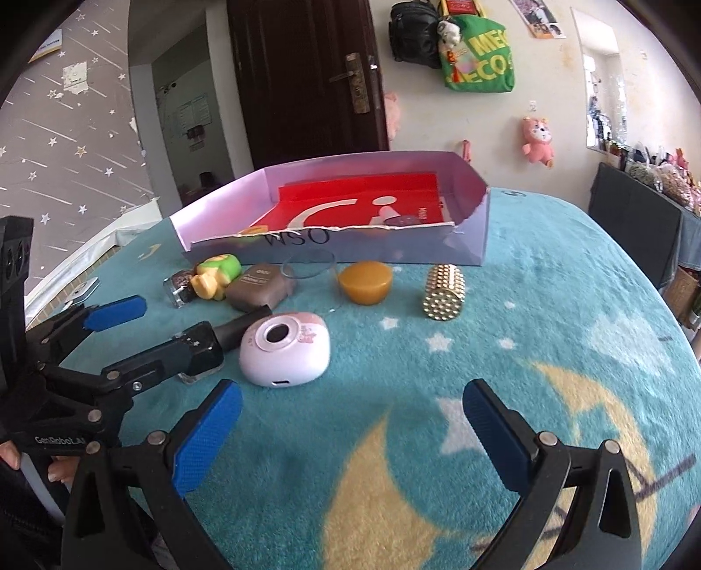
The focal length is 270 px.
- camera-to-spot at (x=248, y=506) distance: 8.5 centimetres
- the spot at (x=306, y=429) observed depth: 11.6 centimetres
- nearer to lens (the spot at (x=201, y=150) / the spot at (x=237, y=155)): the spot at (x=237, y=155)
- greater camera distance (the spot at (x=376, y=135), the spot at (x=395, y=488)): the spot at (x=376, y=135)
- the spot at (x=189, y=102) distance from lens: 280.2 centimetres
